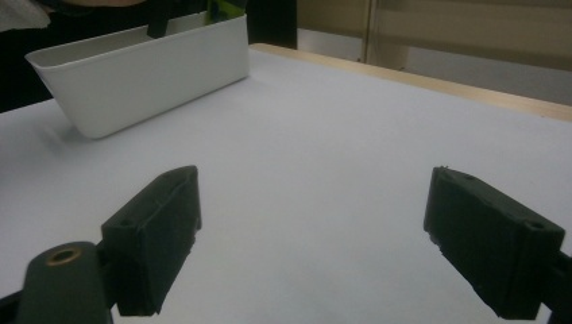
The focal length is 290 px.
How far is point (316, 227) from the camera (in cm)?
23.3
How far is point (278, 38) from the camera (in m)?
1.48
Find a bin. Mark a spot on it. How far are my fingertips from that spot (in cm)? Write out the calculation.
Where the fingertips would meet: pixel (308, 178), depth ≈ 11.2 cm
Bin: pixel (147, 74), depth ≈ 36.6 cm
Forward = object depth − fingertip depth = 36.6 − 11.2 = 25.4 cm
Right of the fingertips ≈ -18.2 cm
Down from the fingertips ≈ -11.5 cm
Straight-line distance = √(forward² + right² + down²) = √(25.4² + (-18.2)² + (-11.5)²) = 33.3 cm
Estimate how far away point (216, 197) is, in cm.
26.7
